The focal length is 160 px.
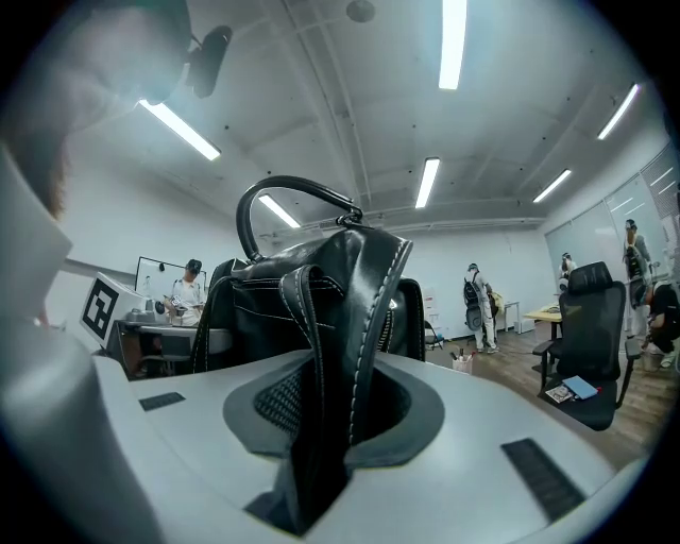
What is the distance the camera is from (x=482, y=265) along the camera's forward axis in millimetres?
3246

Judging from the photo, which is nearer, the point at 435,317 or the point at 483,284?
the point at 483,284

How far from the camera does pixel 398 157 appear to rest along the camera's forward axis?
2.598 metres

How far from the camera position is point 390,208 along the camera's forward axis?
10.589ft

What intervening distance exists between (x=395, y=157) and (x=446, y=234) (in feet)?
7.769

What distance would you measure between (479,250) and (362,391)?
4898mm

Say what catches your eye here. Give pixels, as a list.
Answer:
- folded strap (310, 310)

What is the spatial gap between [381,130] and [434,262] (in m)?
3.109

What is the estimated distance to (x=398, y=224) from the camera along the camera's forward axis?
3814 millimetres

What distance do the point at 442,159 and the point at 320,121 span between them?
249.3cm

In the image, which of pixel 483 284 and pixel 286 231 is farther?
pixel 286 231

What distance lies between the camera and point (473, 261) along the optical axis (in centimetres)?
334.4

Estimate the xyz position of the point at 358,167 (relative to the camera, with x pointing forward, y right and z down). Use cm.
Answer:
(273.1, 38.6, -192.0)

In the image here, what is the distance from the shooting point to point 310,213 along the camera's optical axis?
4023 millimetres

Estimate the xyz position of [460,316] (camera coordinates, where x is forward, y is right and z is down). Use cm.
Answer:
(315.2, 286.6, 110.8)

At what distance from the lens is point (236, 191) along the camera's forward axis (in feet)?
9.119

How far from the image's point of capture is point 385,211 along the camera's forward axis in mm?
3282

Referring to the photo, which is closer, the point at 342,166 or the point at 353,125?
the point at 353,125
